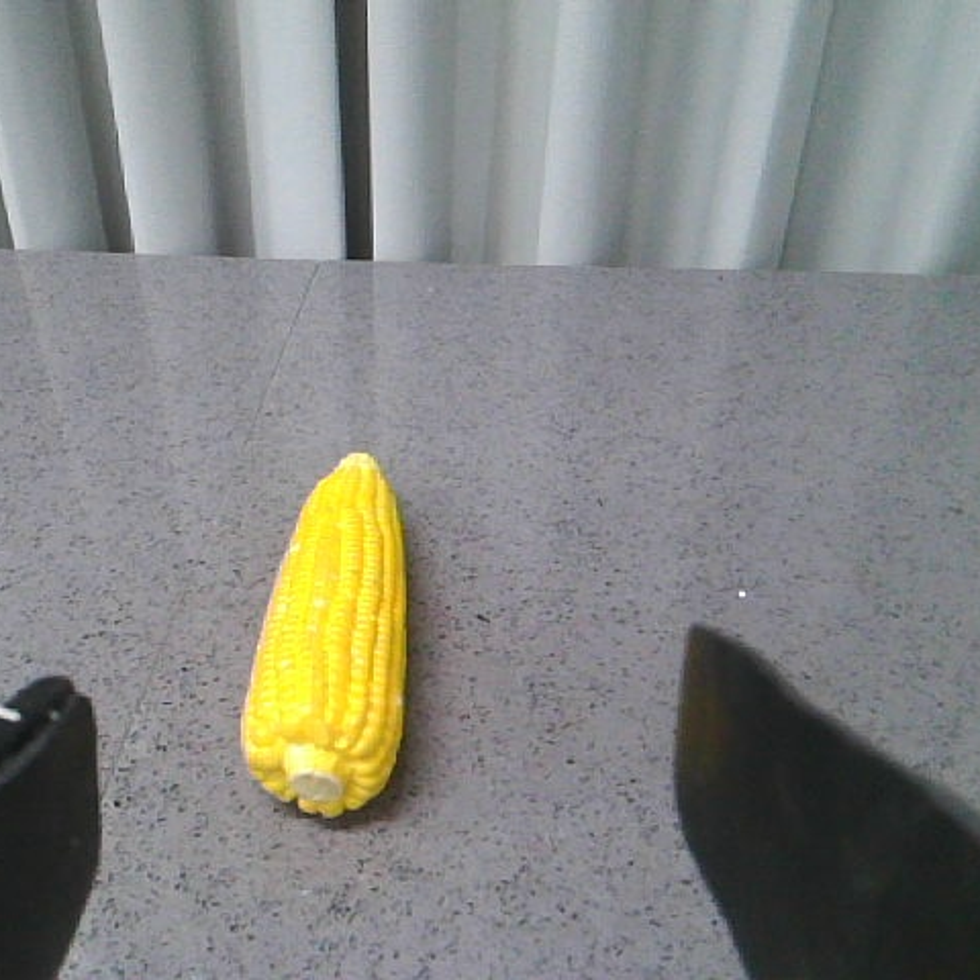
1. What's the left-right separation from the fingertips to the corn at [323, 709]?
Left 1.9 centimeters
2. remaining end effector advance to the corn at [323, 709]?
16.0 centimeters
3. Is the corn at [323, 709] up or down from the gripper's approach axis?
Down
